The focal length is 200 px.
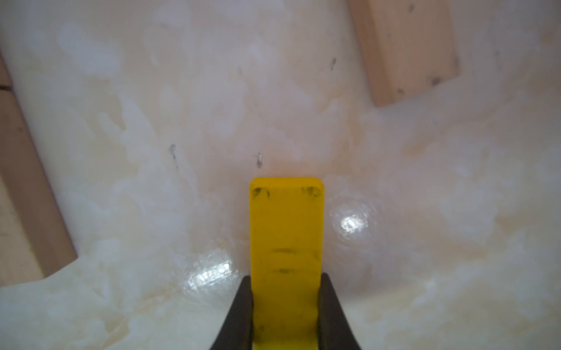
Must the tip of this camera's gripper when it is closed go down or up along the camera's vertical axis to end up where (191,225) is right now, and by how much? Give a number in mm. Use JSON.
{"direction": "up", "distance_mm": 28}

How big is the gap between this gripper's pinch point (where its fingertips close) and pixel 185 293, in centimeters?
4.9

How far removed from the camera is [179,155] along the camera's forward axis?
8.8 centimetres

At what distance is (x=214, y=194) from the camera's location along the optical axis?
0.091 meters

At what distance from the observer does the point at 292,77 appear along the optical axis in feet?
0.268

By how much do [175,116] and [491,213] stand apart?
149 millimetres

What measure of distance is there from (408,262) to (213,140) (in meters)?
0.108

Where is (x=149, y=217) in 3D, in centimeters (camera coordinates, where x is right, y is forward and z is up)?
(-6.1, 9.4, -1.9)

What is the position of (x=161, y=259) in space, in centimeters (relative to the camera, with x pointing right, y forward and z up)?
(-5.8, 9.8, -3.9)

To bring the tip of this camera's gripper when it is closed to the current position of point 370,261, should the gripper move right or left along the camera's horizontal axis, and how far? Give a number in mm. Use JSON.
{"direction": "right", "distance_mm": 45}

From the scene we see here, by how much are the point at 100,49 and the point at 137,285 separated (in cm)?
10.3

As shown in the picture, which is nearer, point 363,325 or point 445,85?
point 445,85

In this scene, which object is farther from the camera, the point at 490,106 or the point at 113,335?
the point at 113,335

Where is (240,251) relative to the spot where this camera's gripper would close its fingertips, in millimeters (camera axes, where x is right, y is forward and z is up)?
(-19, 1, 16)

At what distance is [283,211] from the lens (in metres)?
0.076

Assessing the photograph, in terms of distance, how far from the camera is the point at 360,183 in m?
0.089

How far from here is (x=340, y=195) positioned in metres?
0.091

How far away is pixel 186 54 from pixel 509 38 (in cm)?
13.0

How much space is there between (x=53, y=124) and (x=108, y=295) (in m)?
0.082

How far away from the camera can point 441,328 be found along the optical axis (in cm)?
10.3

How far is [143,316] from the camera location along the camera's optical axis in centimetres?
10.4

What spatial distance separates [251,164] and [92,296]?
0.350 ft

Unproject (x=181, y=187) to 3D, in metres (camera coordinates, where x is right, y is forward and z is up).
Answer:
(-0.045, 0.091, -0.005)

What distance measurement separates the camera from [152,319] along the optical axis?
104 millimetres
